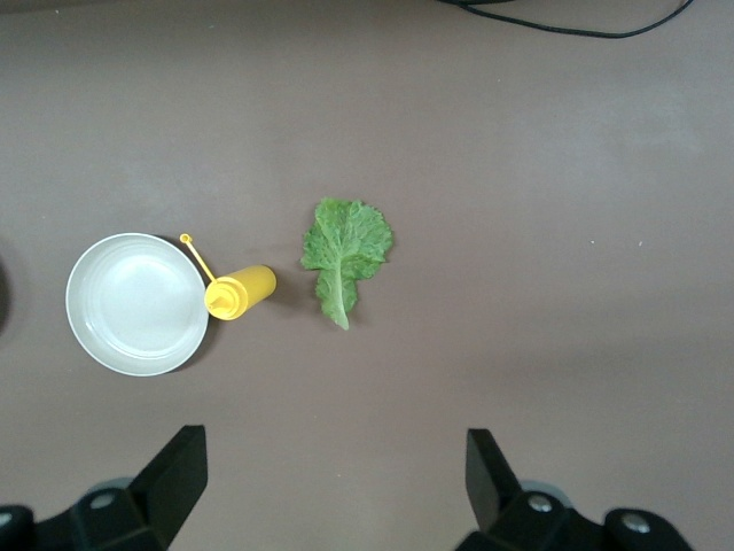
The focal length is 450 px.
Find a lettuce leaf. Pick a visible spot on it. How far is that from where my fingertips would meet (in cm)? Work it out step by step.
Where the fingertips would meet: pixel (340, 439), depth: about 16.4 cm
Lettuce leaf: pixel (348, 241), depth: about 58.9 cm
Forward = object depth - fingertip depth = 58.9 - 16.4 = 42.5 cm
Right of the fingertips: about -1.8 cm
Down from the fingertips: about -10.7 cm
Straight-line distance = sqrt(forward^2 + right^2 + down^2) = sqrt(42.5^2 + (-1.8)^2 + (-10.7)^2) = 43.9 cm
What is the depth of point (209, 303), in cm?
47.0
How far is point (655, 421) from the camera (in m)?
0.624
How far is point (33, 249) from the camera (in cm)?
62.2
